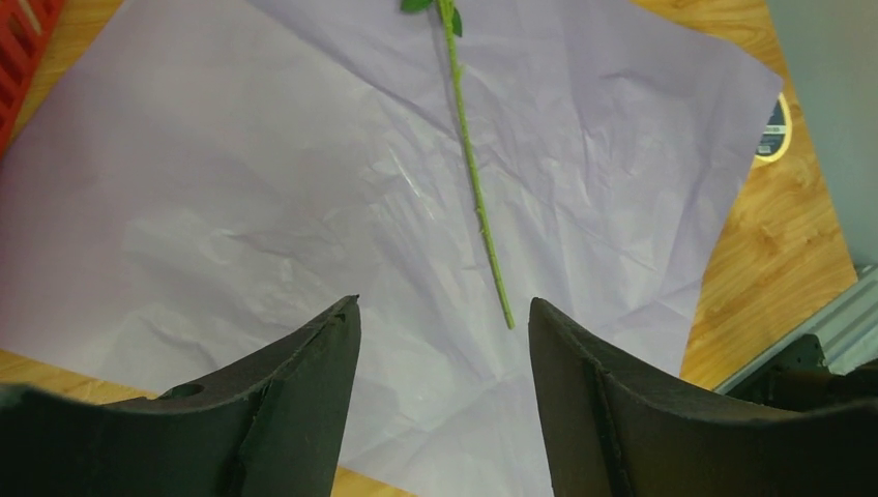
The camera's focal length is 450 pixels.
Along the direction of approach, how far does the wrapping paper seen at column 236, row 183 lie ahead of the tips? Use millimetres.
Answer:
155 mm
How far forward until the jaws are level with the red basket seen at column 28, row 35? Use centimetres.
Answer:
17.7 cm
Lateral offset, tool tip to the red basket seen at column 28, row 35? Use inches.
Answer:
9.5 in left
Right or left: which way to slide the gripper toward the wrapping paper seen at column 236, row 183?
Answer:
left
